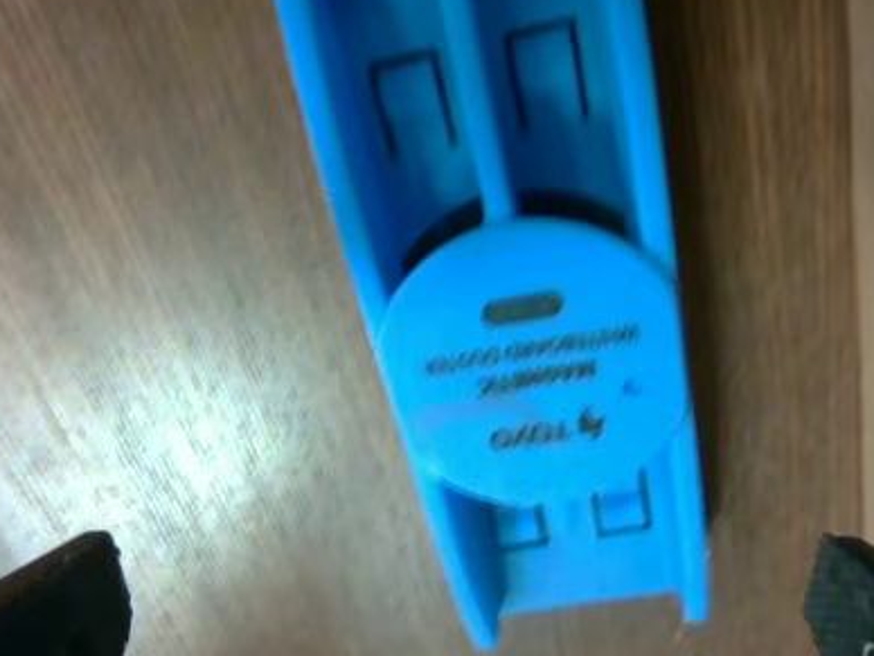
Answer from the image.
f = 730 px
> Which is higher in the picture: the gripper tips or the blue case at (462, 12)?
The blue case at (462, 12).
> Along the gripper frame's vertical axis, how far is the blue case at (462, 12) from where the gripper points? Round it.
Up 0.07 m.
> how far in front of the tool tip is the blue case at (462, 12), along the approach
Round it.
Roughly 0.05 m.
